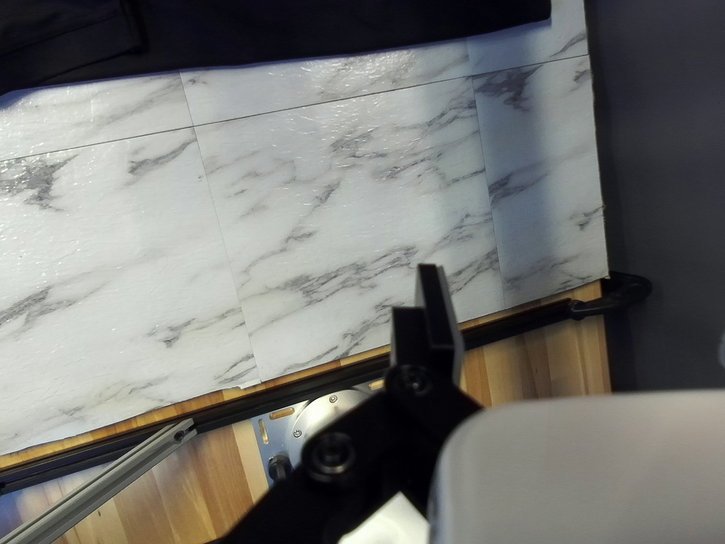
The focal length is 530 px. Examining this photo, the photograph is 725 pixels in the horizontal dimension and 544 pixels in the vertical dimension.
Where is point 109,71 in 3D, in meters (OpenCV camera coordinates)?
(-0.230, -0.183, 0.485)

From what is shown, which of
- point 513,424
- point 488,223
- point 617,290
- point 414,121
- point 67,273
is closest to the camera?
point 513,424

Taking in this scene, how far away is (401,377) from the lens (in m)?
0.107

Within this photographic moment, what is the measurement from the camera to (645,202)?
64.7cm

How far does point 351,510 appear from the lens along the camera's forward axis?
95mm

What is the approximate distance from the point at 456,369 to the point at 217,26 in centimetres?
49.2

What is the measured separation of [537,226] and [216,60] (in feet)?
1.332

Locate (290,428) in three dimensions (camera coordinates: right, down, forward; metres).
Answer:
(-0.082, 0.178, 0.601)

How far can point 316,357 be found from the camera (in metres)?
0.596

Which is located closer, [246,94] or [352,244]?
[246,94]

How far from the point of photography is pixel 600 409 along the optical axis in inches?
3.07

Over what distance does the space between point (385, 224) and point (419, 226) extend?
41 mm

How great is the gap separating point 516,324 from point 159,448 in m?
0.423

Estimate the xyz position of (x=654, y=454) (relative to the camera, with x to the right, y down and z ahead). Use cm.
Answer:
(3.9, 2.4, 7.0)

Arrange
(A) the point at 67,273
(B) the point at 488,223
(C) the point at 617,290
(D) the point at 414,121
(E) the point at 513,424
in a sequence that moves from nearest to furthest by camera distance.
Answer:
(E) the point at 513,424 < (A) the point at 67,273 < (D) the point at 414,121 < (B) the point at 488,223 < (C) the point at 617,290

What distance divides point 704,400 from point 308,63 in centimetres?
52.7

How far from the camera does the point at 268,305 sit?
1.874 ft

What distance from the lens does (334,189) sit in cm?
57.0

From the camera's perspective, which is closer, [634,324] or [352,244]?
[352,244]

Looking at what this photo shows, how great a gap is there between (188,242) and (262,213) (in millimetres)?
80

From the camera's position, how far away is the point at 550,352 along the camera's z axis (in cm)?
68.8

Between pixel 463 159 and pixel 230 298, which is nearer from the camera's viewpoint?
pixel 230 298

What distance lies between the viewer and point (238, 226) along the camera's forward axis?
549mm
